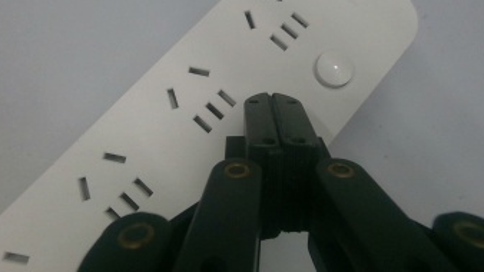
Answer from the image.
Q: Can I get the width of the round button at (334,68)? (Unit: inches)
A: 0.6 inches.
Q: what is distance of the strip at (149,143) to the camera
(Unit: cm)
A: 10.8 centimetres.
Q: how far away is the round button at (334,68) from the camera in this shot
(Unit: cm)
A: 11.6 centimetres.
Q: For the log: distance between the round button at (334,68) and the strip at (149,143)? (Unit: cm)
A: 7.3 centimetres.
